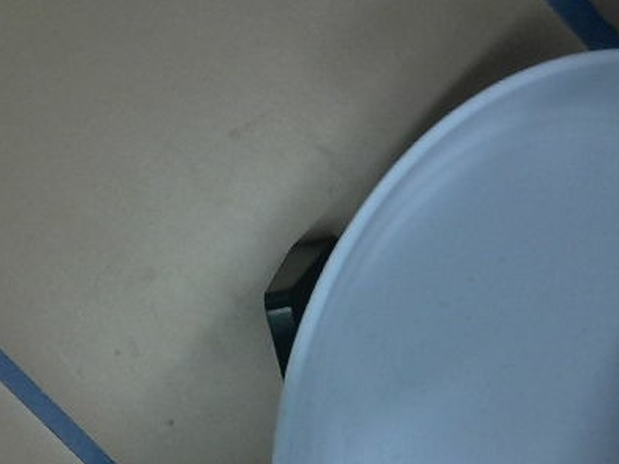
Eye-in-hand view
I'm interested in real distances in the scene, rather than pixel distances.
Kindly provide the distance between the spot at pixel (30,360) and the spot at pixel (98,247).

0.053 m

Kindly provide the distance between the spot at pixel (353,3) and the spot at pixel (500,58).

0.051 m

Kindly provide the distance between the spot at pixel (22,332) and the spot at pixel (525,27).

0.207 m

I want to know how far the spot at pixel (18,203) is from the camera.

0.262 m

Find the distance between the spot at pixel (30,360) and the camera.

0.271 m

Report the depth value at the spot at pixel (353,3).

0.243 m

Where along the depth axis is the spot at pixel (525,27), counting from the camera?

0.240 m

